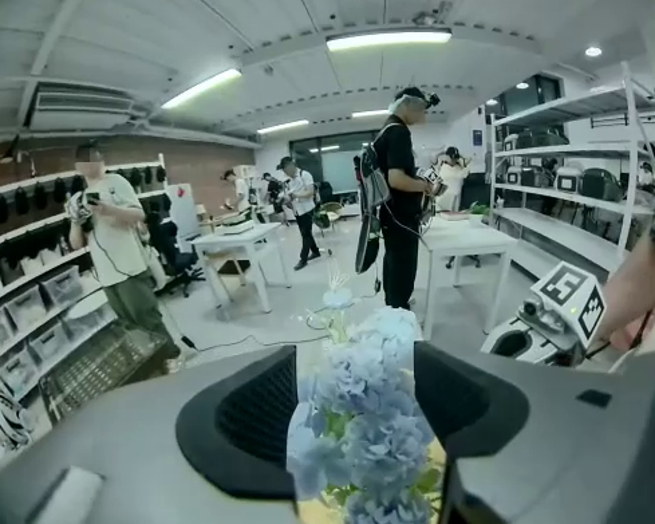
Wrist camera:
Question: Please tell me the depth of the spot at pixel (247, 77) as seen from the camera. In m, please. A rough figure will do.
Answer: ~2.24 m.

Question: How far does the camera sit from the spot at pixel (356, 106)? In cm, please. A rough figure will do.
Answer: ~371 cm.

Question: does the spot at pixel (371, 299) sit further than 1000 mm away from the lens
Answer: Yes.

